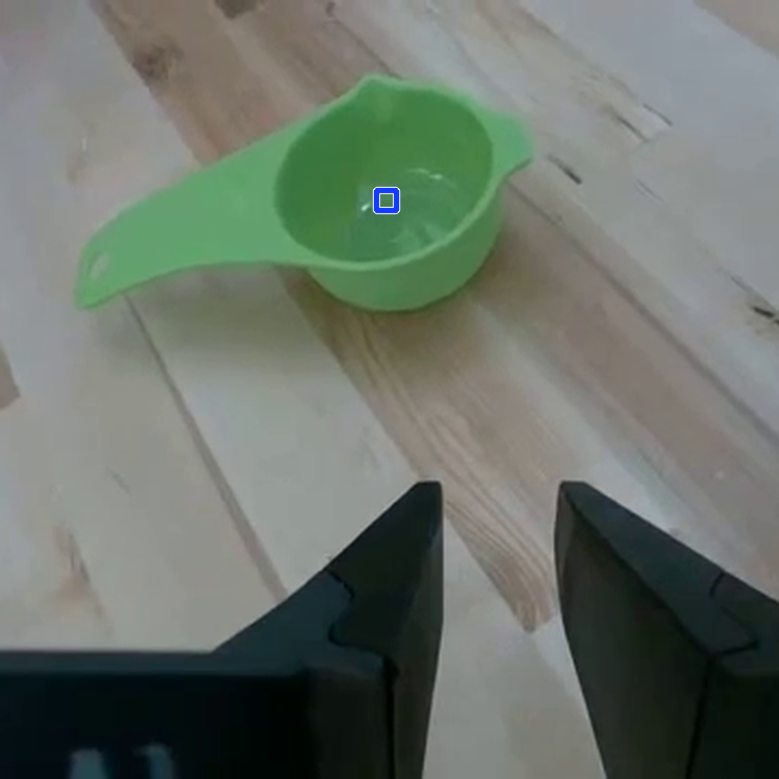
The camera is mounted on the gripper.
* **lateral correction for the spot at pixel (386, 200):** left
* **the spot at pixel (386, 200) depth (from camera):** 0.22 m
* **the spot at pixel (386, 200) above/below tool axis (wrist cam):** up 0.04 m
